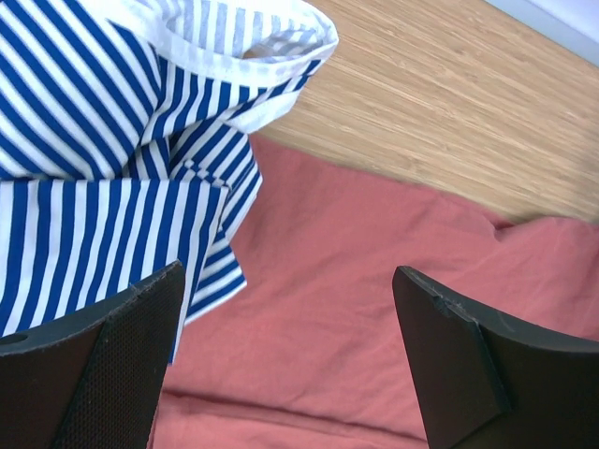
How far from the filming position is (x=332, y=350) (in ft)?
0.989

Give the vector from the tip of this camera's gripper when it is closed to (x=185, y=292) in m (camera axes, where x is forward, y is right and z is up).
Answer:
(0.041, -0.056, -0.016)

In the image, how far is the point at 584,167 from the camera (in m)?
0.378

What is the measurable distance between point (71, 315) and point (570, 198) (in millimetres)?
444

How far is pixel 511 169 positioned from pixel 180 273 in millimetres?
331

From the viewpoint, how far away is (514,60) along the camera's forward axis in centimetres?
34.0

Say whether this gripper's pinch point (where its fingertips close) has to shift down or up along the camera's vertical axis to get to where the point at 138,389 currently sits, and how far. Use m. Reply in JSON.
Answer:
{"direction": "down", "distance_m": 0.027}

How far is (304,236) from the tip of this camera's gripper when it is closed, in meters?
0.139

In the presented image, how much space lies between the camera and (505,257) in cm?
34.5

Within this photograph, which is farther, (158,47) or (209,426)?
(209,426)

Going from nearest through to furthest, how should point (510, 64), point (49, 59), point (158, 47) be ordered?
point (49, 59) → point (158, 47) → point (510, 64)

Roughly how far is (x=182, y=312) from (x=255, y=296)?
0.308 feet

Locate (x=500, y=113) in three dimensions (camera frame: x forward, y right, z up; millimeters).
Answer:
(340, 186, 105)

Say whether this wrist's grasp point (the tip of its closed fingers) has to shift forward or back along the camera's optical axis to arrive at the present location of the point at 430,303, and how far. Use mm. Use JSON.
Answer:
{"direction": "back", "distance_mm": 41}

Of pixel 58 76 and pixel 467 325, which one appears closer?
pixel 467 325

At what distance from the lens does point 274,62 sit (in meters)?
0.186

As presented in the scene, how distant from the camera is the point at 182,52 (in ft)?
0.603

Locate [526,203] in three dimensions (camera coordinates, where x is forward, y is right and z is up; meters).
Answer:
(0.357, 0.222, 0.023)

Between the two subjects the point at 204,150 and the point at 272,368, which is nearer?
the point at 204,150

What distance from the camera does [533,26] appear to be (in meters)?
0.344

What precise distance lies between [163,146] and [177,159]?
0.011 meters

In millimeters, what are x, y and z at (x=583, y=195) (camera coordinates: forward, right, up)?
(381, 297, 33)

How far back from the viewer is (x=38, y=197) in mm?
159

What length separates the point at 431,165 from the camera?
0.320 metres

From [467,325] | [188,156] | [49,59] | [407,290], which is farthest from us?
[188,156]

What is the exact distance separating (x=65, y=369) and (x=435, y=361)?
0.092 metres

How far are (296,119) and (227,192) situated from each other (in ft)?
0.381
